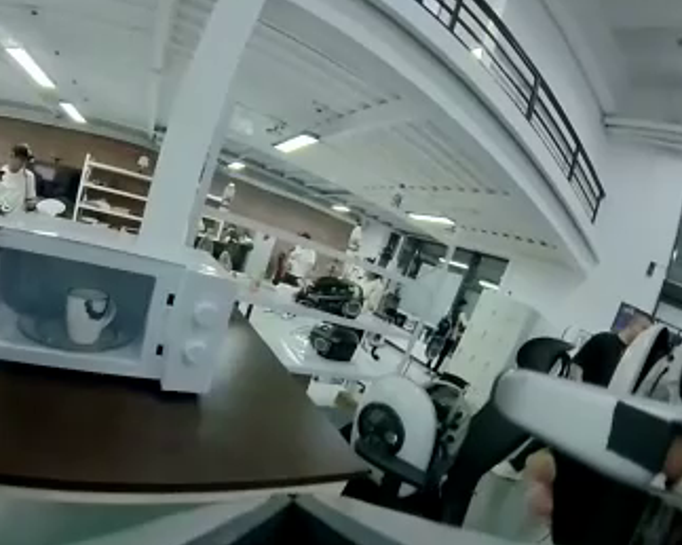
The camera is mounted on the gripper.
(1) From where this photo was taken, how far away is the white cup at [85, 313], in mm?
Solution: about 443 millimetres
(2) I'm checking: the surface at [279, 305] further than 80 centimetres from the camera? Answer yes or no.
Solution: yes
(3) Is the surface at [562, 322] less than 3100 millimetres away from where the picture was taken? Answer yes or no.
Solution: no
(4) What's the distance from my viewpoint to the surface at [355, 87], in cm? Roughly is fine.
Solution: about 263 centimetres
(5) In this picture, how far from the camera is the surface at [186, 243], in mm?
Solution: about 1517 millimetres
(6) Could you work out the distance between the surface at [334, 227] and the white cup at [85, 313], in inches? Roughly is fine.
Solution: about 209 inches
